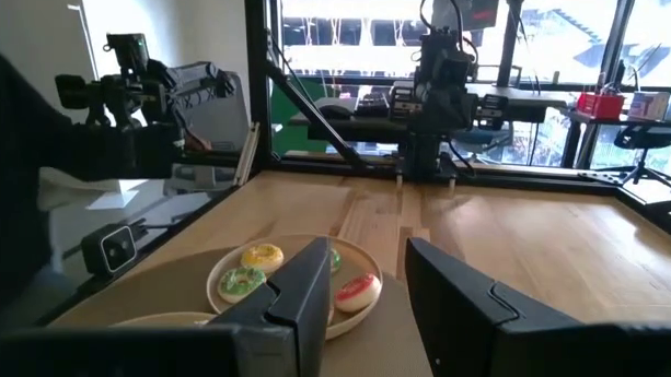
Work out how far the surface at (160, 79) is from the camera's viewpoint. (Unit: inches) ~32.2 inches.
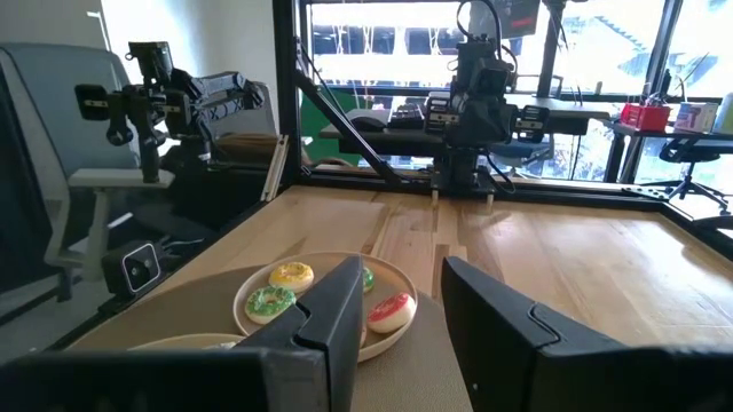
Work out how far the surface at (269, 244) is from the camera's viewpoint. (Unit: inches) ~21.5 inches.
